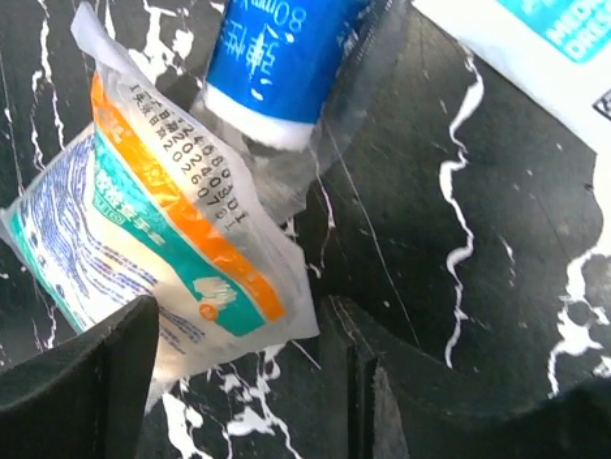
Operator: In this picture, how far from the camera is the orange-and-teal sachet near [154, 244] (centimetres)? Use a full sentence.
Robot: In camera coordinates, the orange-and-teal sachet near [154, 244] has a depth of 13.0 cm.
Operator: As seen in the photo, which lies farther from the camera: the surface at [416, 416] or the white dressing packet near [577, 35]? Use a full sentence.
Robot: Given the surface at [416, 416] and the white dressing packet near [577, 35], the farther one from the lens is the white dressing packet near [577, 35].
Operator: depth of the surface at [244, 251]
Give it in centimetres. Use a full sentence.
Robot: Along the camera's viewing axis, the surface at [244, 251] is 12.8 cm out.
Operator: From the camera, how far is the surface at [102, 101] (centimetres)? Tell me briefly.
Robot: The surface at [102, 101] sits 12.5 cm from the camera.
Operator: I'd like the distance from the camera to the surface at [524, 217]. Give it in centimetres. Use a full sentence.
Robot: From where the picture was taken, the surface at [524, 217] is about 13.5 cm away.
